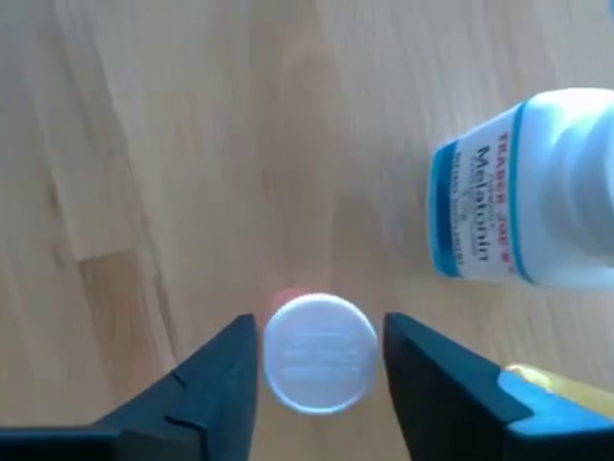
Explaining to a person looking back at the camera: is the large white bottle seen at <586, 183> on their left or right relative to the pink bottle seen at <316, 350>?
left
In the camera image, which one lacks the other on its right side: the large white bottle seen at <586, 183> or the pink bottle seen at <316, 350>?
the large white bottle
